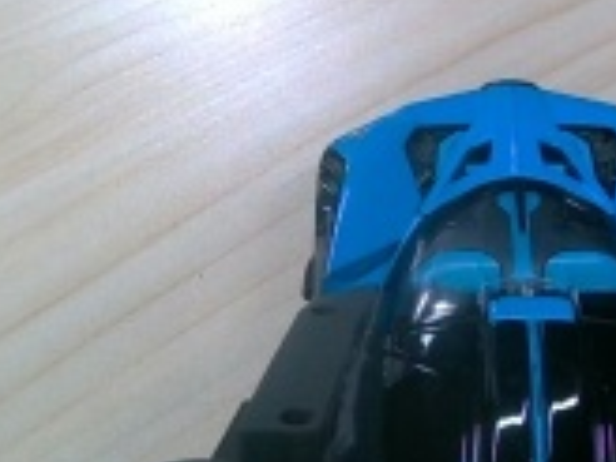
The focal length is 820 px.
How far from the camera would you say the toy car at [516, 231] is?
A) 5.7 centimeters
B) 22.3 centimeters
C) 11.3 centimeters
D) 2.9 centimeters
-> C
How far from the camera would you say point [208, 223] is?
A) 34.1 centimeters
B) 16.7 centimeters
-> B
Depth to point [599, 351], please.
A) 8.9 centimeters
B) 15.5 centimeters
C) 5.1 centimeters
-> A
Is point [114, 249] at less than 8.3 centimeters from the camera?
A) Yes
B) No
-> B
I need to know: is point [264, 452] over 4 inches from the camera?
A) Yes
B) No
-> B
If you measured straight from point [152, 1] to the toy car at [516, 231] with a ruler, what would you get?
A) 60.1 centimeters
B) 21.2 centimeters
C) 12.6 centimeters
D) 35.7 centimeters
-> C
